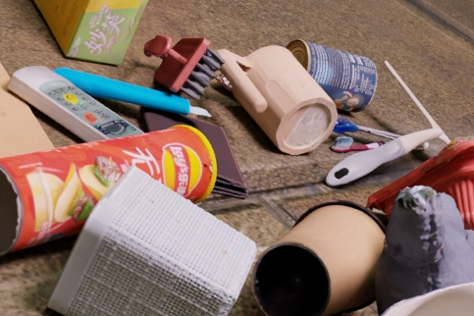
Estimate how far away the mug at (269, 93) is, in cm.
99.9
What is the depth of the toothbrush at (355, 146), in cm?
111.3
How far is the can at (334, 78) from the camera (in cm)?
115.3
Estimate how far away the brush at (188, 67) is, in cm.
97.3
